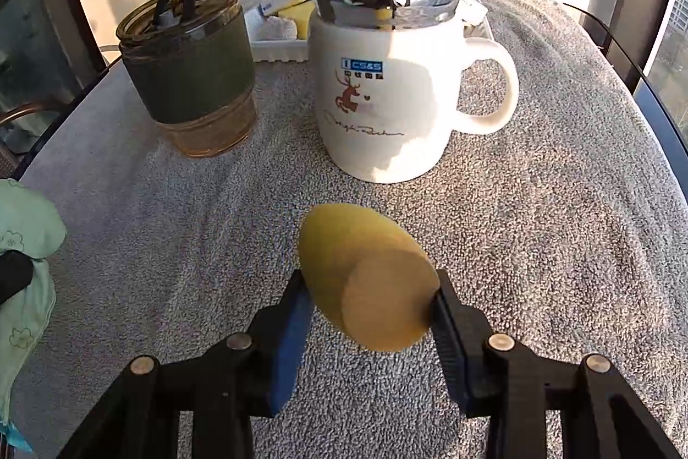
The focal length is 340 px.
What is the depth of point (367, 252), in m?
0.094
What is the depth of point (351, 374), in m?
0.138
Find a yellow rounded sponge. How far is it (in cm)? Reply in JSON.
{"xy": [368, 277], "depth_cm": 9.4}
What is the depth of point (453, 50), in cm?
15.3
